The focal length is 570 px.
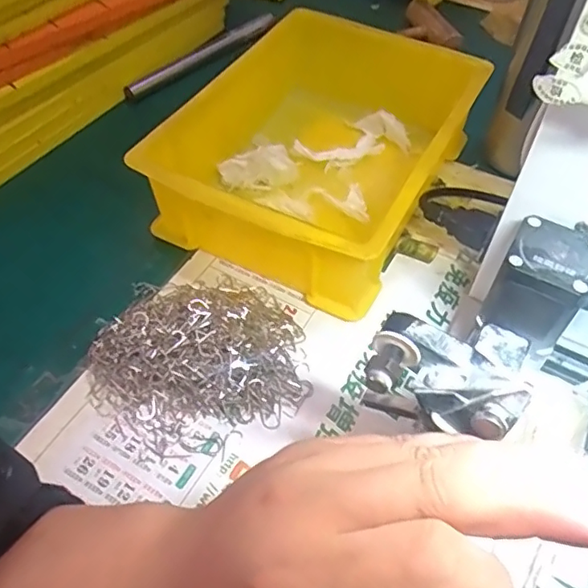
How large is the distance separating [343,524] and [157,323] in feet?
0.773

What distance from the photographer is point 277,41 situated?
460 millimetres

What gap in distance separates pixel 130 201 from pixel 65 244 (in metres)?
0.059

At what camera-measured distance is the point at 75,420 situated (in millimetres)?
339

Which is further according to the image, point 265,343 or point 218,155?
point 218,155

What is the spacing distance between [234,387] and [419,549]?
21.0 cm

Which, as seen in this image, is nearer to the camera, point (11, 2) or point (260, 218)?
point (260, 218)

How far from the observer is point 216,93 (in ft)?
1.402

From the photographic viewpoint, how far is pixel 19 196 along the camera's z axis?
456 mm

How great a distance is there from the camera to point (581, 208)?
0.291 m

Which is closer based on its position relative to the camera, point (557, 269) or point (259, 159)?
point (557, 269)

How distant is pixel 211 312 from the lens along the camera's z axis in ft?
1.218

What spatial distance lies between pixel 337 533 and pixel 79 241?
0.346m

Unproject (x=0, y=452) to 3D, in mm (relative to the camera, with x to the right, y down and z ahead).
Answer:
(-108, 59, 212)

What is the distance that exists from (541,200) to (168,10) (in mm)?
389

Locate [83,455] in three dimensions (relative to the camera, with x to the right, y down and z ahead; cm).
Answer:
(-11.9, 9.1, 32.4)

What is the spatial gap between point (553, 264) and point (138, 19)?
407mm

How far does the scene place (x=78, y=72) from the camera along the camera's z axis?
0.475m

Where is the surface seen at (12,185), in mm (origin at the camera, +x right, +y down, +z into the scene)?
(-224, -87, 460)

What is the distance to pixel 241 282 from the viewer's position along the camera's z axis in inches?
15.89

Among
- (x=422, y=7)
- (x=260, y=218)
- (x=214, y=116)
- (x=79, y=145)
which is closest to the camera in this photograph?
(x=260, y=218)

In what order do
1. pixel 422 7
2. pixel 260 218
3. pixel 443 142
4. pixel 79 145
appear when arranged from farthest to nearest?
pixel 422 7 → pixel 79 145 → pixel 443 142 → pixel 260 218

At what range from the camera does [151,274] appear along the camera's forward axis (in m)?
0.411
